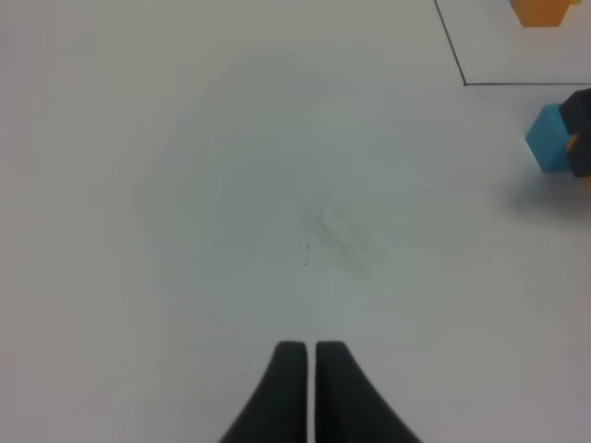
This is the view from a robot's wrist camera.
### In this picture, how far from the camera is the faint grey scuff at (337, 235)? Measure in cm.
40.6

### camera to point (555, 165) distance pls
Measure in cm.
45.5

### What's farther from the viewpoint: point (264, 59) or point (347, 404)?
point (264, 59)

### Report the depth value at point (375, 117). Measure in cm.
48.4

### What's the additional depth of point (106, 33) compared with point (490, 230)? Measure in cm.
10.6

